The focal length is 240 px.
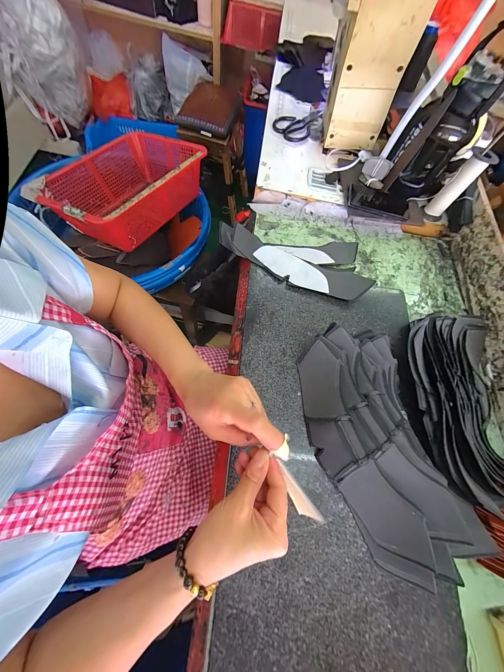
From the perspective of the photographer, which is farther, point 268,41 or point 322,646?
point 268,41

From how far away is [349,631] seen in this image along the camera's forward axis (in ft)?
0.992

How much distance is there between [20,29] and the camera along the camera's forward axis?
1.075m

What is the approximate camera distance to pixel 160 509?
0.396 metres

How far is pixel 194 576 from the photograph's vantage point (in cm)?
20.0

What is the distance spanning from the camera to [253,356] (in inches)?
16.52

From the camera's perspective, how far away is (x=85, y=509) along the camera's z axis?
227mm

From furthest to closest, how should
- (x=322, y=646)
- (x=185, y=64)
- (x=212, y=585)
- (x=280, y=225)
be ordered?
1. (x=185, y=64)
2. (x=280, y=225)
3. (x=322, y=646)
4. (x=212, y=585)

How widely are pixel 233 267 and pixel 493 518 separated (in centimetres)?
66.6

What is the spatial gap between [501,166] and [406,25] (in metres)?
2.071

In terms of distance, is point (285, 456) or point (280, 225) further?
point (280, 225)

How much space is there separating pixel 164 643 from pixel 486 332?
1107 mm

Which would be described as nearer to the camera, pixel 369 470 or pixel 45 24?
pixel 369 470

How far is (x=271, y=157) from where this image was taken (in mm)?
633

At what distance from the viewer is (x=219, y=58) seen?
1.330 meters

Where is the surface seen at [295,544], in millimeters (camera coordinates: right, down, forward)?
(60, 287, 328)

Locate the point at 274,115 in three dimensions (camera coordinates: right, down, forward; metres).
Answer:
(0.064, -0.638, 0.690)

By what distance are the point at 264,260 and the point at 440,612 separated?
23.64 inches

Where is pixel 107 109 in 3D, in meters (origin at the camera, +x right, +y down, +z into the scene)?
(-0.895, -1.402, 1.478)

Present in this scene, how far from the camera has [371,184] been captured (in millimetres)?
612

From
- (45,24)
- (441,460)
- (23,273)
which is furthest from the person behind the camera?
(45,24)

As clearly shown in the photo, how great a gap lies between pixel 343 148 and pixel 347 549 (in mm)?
880

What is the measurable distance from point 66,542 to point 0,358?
173mm
